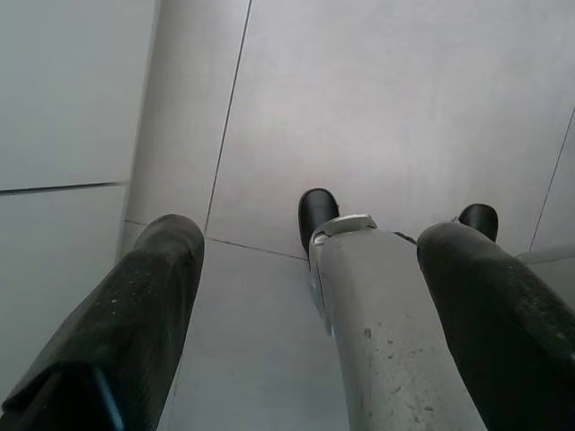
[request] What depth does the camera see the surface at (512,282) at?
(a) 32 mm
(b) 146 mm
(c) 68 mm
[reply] c
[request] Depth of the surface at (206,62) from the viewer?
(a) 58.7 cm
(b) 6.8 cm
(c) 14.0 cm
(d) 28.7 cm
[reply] a
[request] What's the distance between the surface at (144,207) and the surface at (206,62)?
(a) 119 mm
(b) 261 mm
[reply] b
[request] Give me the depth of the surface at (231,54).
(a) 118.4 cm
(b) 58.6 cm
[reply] b
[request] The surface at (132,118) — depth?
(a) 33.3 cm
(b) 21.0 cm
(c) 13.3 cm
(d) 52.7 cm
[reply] d
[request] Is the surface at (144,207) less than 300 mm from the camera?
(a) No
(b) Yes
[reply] a
